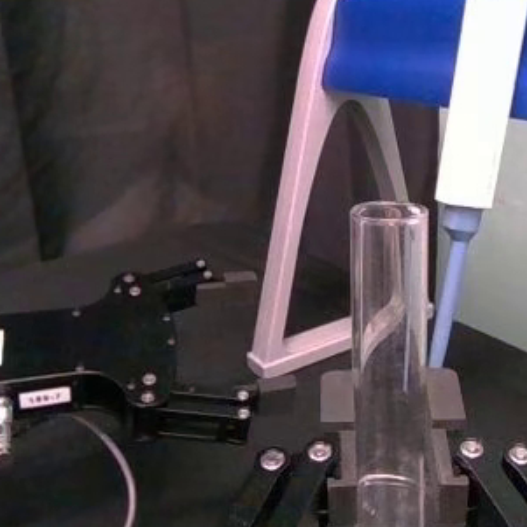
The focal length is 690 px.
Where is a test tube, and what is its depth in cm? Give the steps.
Location: (386, 230)
Endpoints: (354, 367), (424, 366)
Size in the image = sqrt((424 - 354)**2 + (367 - 366)**2) = 70 px
Real size ~ 1.4 cm
Depth = focal length * real size / size in the image = 690 * 1.4 / 70 = 13.8 cm
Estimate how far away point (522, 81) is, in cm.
34.4
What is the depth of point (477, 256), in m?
0.948
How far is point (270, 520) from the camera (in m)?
0.124
